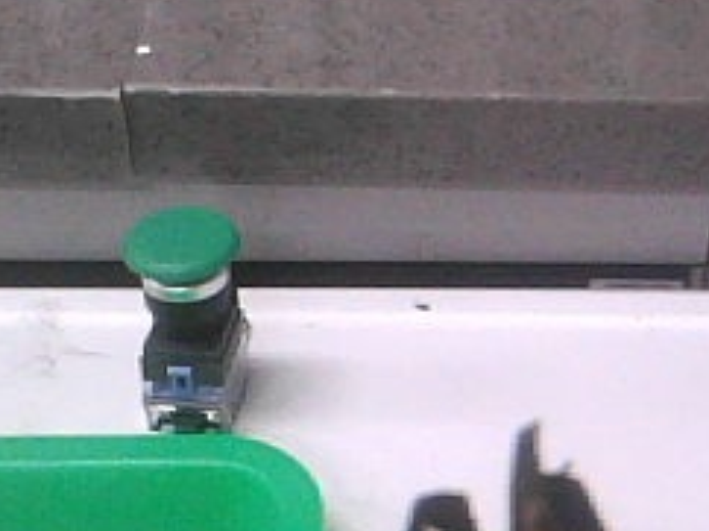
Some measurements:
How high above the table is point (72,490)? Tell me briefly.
It's 23 mm up.
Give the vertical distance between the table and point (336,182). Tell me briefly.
Its height is 54 mm.
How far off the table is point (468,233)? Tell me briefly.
It's 20 mm up.
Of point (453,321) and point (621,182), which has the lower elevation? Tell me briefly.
It's point (453,321).
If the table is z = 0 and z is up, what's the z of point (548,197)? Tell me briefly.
Its height is 40 mm.
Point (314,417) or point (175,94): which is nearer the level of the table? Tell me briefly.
It's point (314,417).
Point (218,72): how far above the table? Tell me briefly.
It's 92 mm up.
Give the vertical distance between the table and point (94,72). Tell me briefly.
It's 92 mm up.
